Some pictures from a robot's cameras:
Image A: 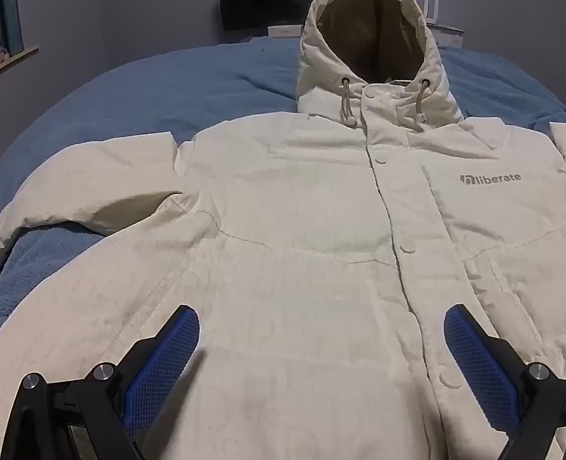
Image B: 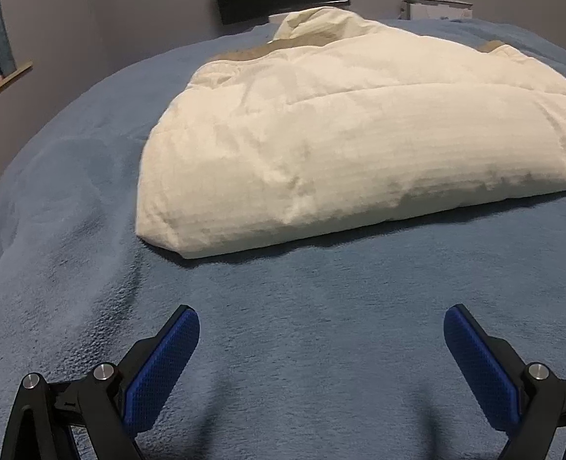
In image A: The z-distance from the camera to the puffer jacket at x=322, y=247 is 10.4 inches.
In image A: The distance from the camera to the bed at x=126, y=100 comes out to 24.2 inches.
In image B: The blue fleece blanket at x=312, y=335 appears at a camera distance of 6.6 inches.
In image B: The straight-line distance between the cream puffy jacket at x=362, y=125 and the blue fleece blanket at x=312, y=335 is 5.8 inches.
